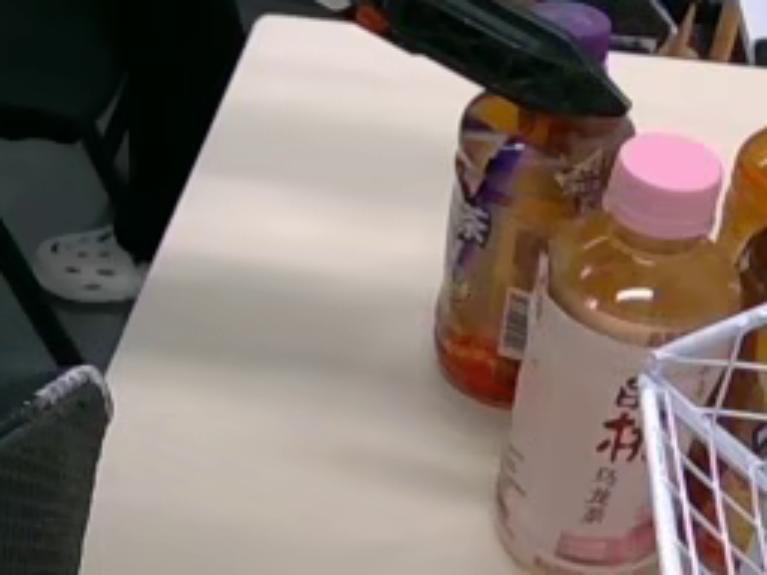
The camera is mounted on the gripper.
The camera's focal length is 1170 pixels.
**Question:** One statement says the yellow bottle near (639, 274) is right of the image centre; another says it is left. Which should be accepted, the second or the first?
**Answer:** the first

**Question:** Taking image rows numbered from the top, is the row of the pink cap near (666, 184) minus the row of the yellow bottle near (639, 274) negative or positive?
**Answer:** negative

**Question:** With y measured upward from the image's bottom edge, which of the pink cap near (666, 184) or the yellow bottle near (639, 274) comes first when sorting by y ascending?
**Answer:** the yellow bottle

